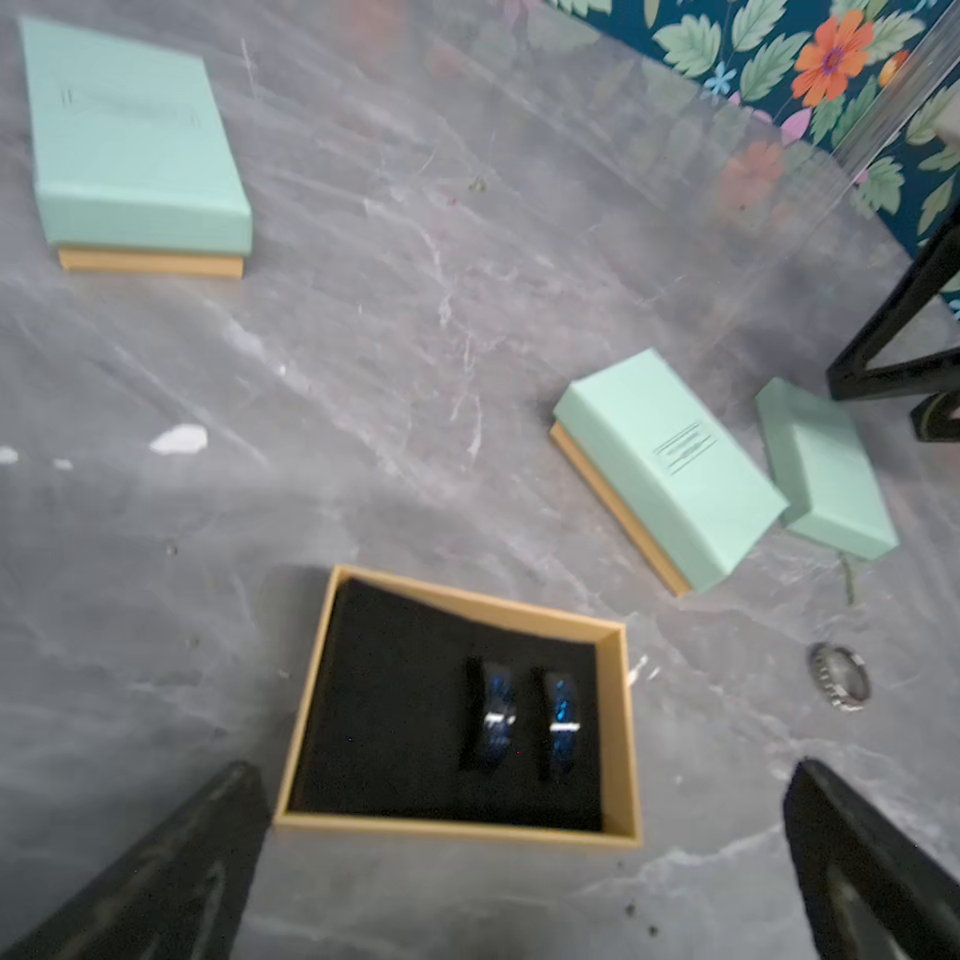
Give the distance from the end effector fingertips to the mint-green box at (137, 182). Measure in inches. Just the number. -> 7.1
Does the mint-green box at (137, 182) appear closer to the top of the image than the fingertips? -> yes
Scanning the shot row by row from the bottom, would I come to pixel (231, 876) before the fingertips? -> yes
